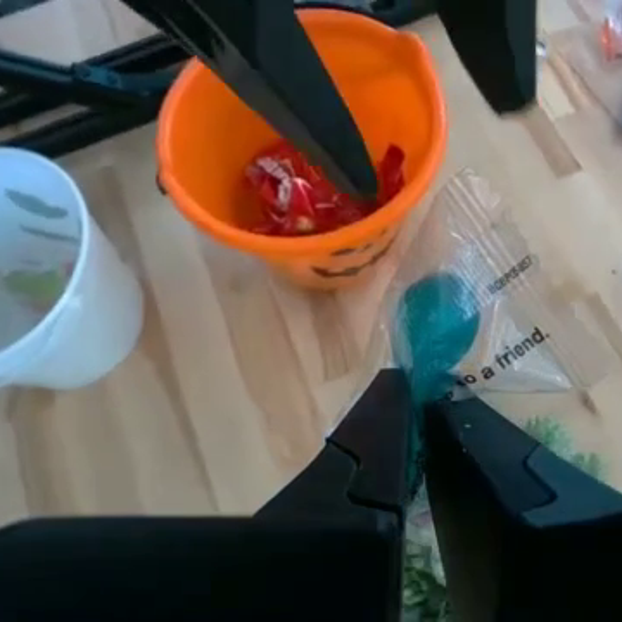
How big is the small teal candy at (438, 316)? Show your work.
Actual size ≈ 2.1 cm
Edge pixels: (409, 378), (458, 277)
Apparent size = √((458 − 409)² + (378 − 277)²) = 112 px
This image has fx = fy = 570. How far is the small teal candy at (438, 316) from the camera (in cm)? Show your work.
Distance = focal length × actual size / apparent size = 570 × 2.1 / 112 = 10.7 cm
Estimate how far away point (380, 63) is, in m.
0.353
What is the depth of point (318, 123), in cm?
10.1
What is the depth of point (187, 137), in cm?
33.9
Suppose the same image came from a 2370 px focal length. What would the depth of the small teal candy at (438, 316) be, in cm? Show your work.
Distance = focal length × actual size / apparent size = 2370 × 2.1 / 112 = 44.4 cm
